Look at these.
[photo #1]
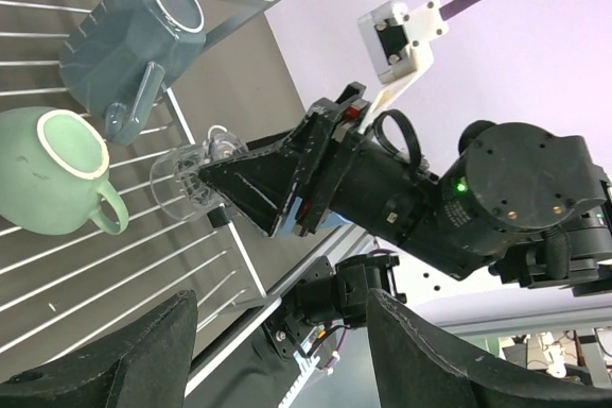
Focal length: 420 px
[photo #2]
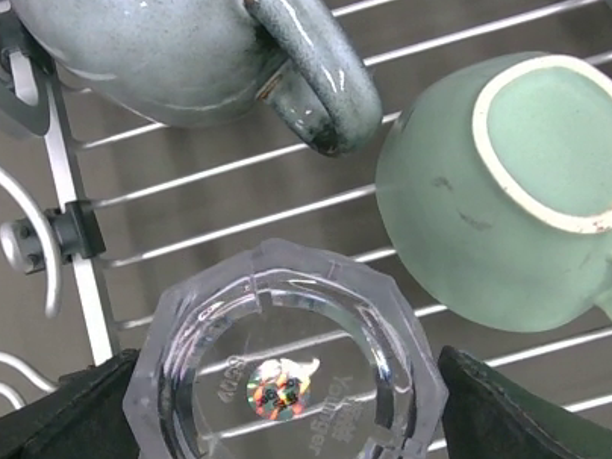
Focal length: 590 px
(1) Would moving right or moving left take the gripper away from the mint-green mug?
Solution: left
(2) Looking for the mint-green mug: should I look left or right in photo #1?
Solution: left
